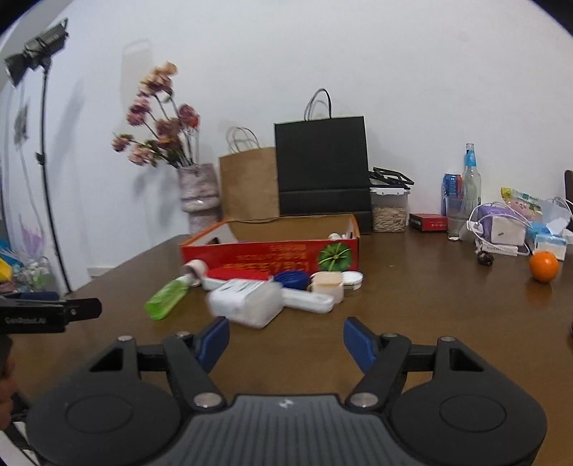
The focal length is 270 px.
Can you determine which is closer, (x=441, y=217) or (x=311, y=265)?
(x=311, y=265)

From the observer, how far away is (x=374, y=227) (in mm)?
715

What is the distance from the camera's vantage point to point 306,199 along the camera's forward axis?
725 mm

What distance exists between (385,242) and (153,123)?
3.084ft

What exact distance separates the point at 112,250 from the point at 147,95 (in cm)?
82.3

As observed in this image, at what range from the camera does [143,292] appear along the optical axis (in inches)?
18.46

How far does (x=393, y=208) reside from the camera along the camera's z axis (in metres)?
0.686

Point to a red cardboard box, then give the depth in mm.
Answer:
(272, 251), 452 mm

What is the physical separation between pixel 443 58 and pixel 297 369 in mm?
952

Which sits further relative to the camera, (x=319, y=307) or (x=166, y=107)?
(x=166, y=107)

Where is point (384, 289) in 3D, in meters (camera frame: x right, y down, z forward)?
(0.152, 0.048, 0.398)

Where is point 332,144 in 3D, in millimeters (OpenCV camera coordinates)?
(118, -303, 661)

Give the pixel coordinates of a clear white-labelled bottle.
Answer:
[247,302]

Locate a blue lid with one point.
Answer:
(291,279)

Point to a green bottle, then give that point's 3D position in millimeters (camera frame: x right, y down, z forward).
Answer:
(167, 299), at (-186, 63, 377)

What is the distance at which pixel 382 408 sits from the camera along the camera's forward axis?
0.054 m

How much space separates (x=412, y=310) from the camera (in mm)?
332

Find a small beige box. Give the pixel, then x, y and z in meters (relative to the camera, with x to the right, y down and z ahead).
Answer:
[326,283], at (0.053, 0.035, 0.367)

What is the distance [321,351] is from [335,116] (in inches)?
27.96

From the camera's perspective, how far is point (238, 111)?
2.571ft

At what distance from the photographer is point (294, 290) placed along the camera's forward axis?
412 mm

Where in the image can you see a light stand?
(42, 144)

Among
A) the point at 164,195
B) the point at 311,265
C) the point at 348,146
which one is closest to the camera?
the point at 311,265
